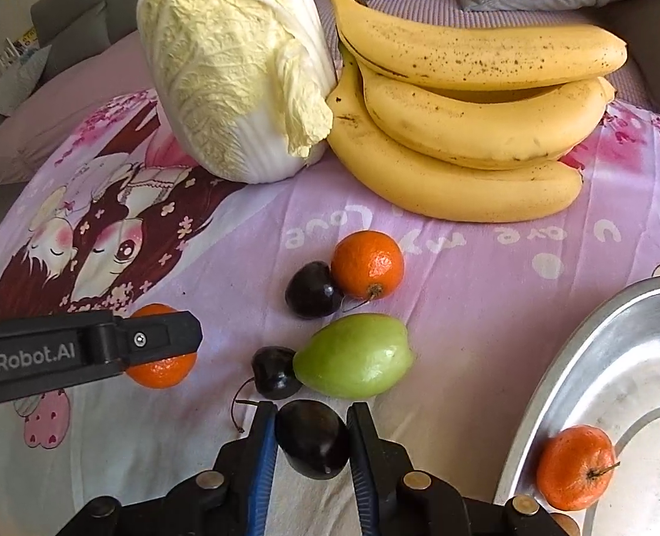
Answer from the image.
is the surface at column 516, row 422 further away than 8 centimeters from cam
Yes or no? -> Yes
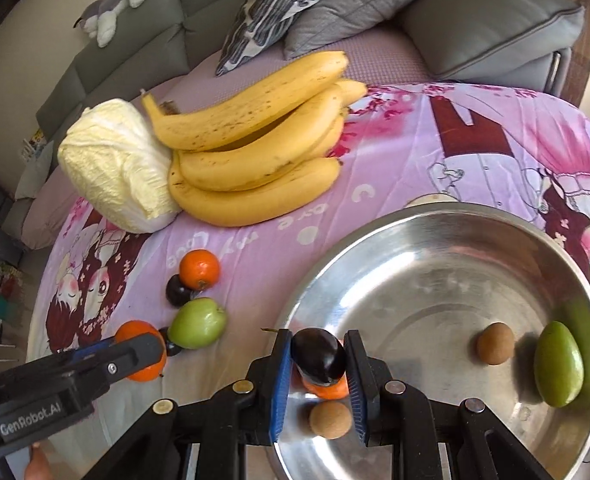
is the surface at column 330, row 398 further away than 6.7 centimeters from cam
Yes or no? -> Yes
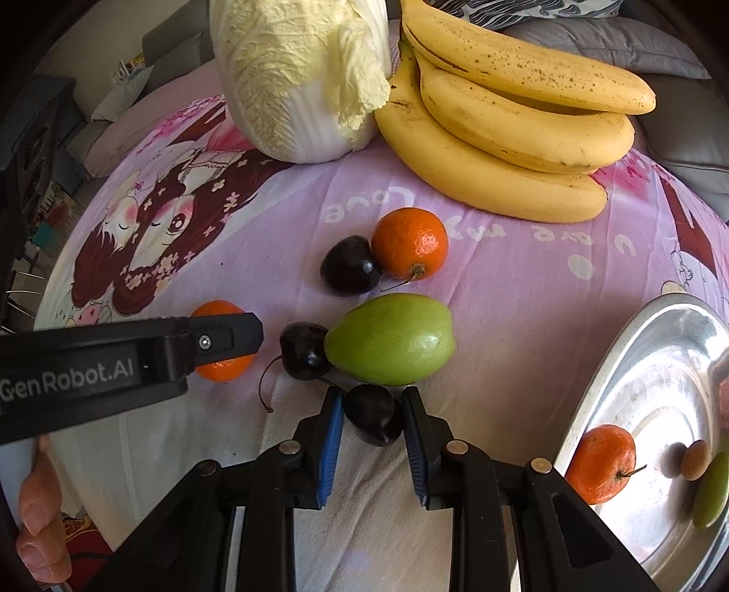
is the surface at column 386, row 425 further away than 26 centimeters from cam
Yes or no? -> No
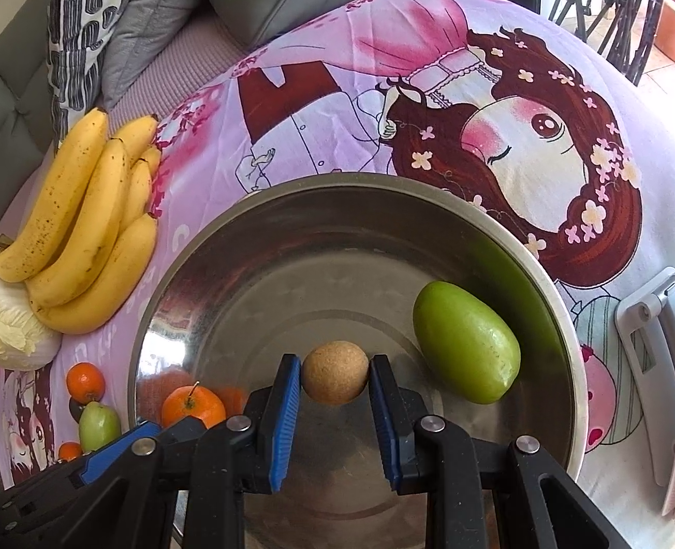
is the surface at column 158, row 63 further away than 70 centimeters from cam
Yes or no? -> No
